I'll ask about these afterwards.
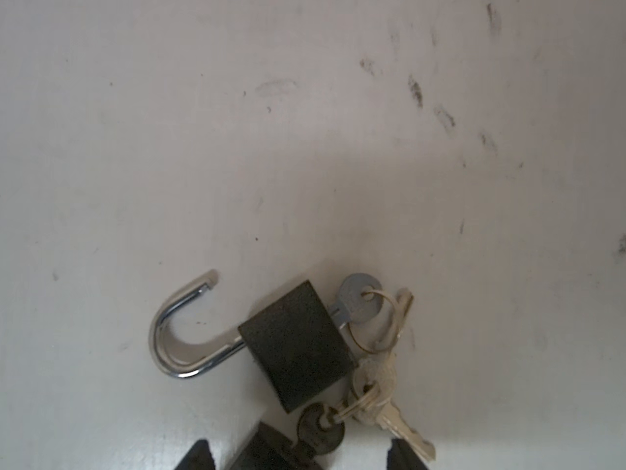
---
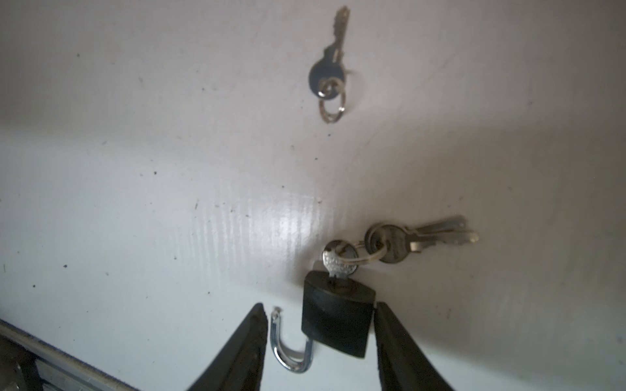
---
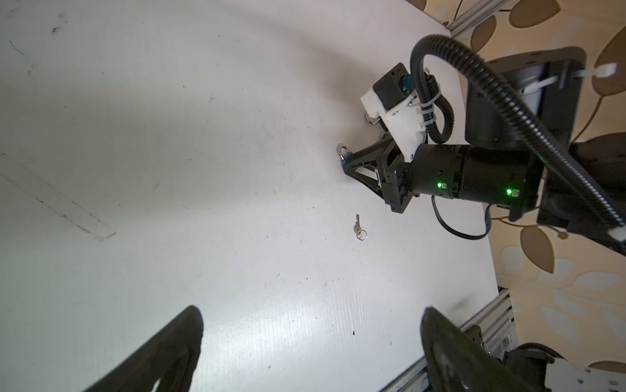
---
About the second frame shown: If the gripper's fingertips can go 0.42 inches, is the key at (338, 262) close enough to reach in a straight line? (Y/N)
N.
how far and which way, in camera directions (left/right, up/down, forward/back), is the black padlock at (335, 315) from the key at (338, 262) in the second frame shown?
Left: 0.1 inches, down: 0.8 inches, back: 0.1 inches.
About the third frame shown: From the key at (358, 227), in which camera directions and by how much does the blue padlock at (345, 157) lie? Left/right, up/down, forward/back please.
Left: 0.8 inches, up: 4.0 inches, back: 0.0 inches.
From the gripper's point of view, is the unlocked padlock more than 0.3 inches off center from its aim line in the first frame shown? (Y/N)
Y.
